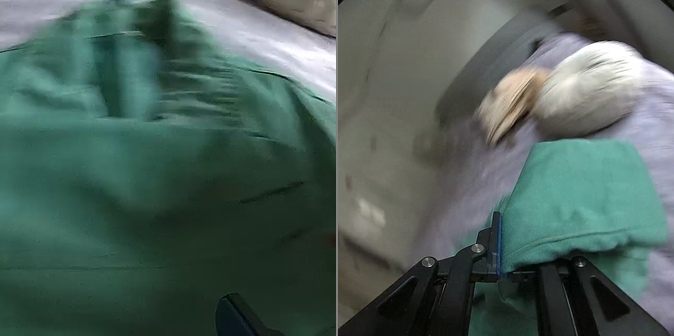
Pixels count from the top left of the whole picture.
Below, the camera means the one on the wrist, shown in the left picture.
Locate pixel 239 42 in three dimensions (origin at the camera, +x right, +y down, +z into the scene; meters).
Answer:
(0.080, -0.130, 0.320)

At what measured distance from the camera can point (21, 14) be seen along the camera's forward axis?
264 mm

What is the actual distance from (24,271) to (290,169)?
188 millimetres

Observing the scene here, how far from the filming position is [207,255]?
0.179m

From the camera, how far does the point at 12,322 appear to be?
131 mm

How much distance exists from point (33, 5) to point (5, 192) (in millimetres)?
217

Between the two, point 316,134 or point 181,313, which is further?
point 316,134

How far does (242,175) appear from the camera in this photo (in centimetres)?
21.2

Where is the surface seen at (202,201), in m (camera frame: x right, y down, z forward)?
(0.021, 0.019, 0.194)

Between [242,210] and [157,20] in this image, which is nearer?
[242,210]

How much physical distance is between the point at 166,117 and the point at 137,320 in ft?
0.422

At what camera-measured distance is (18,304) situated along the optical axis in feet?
0.449

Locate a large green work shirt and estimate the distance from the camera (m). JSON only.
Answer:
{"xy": [79, 210], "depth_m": 0.171}

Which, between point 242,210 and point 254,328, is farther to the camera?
point 242,210

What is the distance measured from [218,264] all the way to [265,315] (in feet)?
0.143

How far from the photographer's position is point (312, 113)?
273mm

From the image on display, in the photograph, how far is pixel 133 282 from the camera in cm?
15.9

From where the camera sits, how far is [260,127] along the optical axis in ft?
0.778
